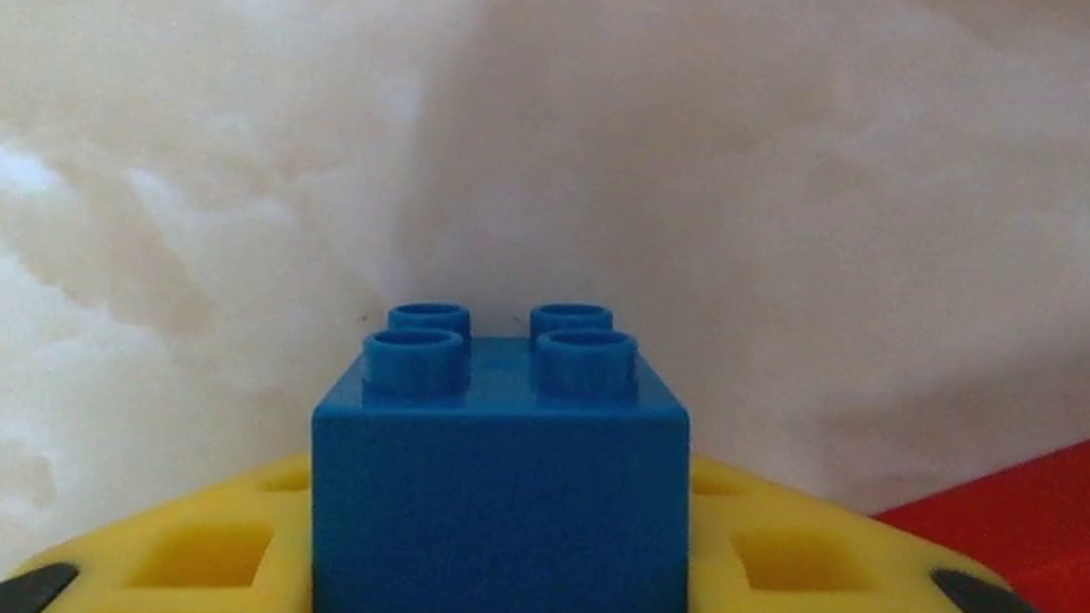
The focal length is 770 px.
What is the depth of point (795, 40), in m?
0.094
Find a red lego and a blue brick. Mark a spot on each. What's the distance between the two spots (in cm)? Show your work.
Red lego: at (1047, 521), depth ≈ 8.9 cm
Blue brick: at (499, 478), depth ≈ 6.3 cm
Difference across the image ≈ 6.6 cm
Depth difference = 8.9 - 6.3 = 2.6 cm
Straight-line distance = √(difference across the image² + depth difference²) = √(6.6² + 2.6²) = 7.1 cm
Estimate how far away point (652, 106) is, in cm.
9.4
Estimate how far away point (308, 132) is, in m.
0.095
